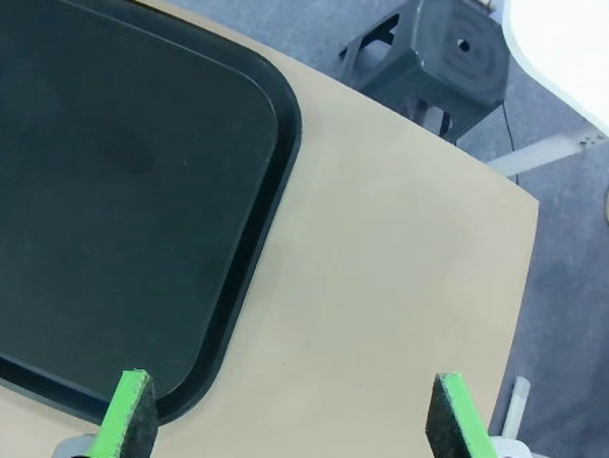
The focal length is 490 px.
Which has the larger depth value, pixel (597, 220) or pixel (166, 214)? Pixel (597, 220).
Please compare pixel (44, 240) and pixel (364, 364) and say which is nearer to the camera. Pixel (44, 240).
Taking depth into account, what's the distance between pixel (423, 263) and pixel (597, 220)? 1597 mm.
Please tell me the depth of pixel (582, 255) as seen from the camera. 1559 mm.
